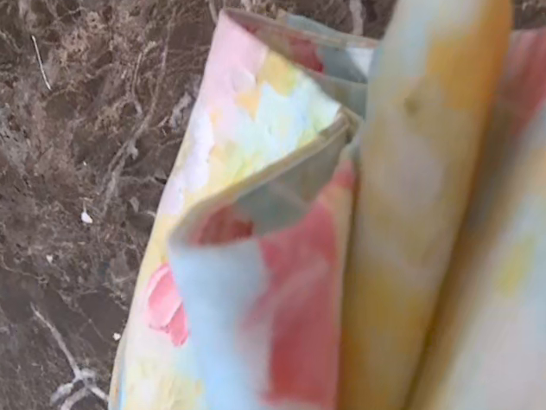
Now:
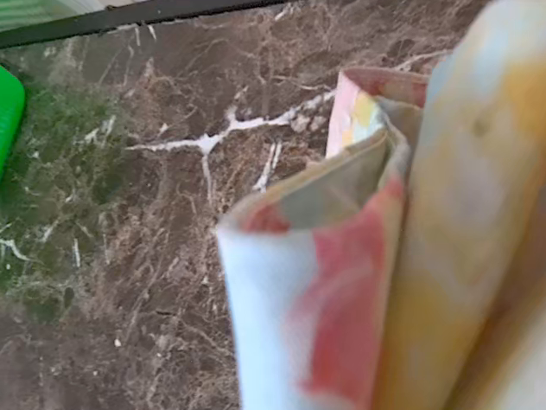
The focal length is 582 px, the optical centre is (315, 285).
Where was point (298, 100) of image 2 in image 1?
out of view
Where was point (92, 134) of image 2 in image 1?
out of view
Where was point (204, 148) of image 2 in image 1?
out of view
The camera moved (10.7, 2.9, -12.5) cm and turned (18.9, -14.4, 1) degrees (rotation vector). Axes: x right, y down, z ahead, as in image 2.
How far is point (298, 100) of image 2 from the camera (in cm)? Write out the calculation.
In image 1: out of view, so can't triangulate
Depth ~ 36.1 cm
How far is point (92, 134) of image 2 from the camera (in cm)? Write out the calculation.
In image 1: out of view, so can't triangulate
Depth ~ 50.8 cm
